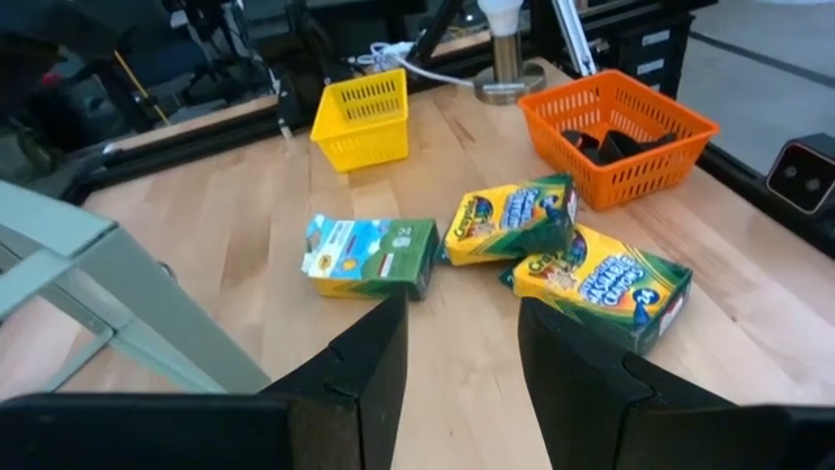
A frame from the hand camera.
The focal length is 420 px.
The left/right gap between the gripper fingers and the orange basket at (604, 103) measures one hundred ninety millimetres to the right.
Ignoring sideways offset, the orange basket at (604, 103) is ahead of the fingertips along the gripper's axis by three hundred eighty-eight millimetres.
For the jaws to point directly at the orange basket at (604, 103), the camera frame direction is up.
